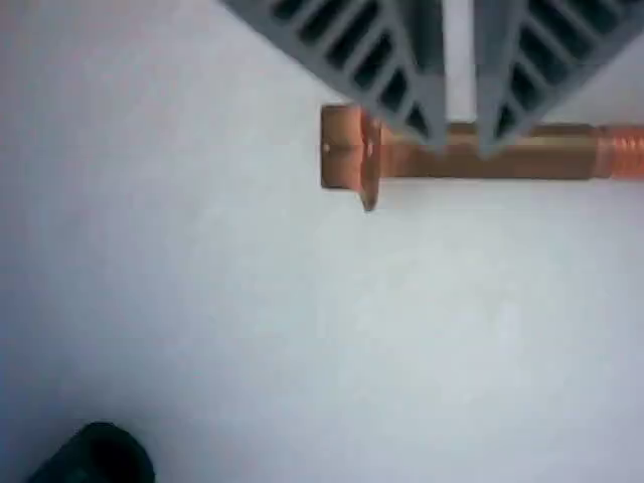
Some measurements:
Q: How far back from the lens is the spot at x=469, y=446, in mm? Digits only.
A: 184
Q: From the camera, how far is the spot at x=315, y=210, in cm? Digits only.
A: 21.4
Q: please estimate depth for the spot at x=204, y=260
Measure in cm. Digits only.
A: 21.1
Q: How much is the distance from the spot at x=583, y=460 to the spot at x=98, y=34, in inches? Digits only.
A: 11.7
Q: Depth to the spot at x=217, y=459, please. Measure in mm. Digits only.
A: 192
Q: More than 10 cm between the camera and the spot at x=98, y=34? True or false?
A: true
